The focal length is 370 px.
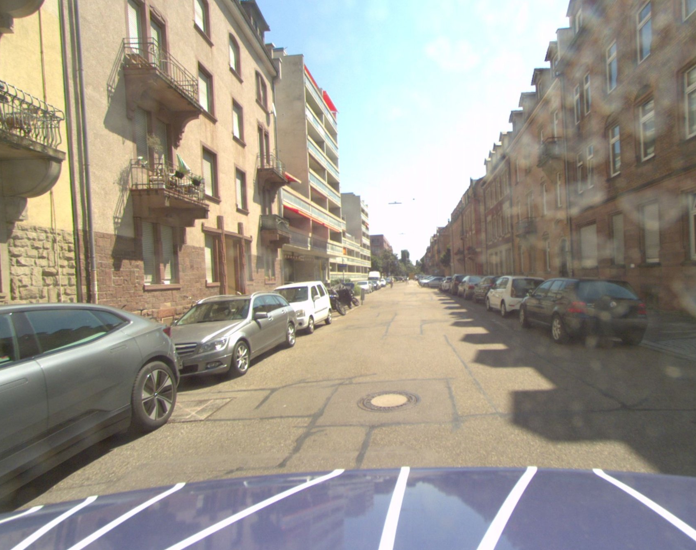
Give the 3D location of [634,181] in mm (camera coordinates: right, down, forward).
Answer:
(10314, -3373, 11990)

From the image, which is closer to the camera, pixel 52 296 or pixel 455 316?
pixel 52 296

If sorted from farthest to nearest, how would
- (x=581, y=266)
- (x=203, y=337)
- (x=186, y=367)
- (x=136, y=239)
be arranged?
(x=581, y=266) → (x=136, y=239) → (x=203, y=337) → (x=186, y=367)

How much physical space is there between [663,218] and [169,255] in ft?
54.2

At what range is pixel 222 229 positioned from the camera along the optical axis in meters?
17.3

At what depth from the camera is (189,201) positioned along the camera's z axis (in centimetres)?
1508

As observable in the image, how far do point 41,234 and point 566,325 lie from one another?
11.4 m

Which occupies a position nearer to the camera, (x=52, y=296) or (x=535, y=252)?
(x=52, y=296)

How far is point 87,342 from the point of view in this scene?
4162 millimetres

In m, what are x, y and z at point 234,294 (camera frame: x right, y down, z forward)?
(-5.24, 0.97, 19.21)

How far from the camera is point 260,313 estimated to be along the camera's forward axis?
8536 mm

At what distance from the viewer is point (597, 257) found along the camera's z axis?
50.4ft

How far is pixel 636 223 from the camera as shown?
39.3 feet

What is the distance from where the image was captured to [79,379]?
371cm

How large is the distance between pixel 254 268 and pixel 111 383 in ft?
56.7

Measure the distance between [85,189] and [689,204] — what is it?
53.9ft

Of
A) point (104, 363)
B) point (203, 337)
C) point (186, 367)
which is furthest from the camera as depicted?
point (203, 337)

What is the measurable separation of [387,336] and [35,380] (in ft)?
25.8

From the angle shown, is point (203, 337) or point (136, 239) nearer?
point (203, 337)

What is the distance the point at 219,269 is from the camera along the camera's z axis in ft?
56.3

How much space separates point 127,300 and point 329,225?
22654 mm

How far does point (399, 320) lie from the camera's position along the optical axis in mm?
13840

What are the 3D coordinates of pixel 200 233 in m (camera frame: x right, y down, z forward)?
(-5.57, -1.61, 15.85)
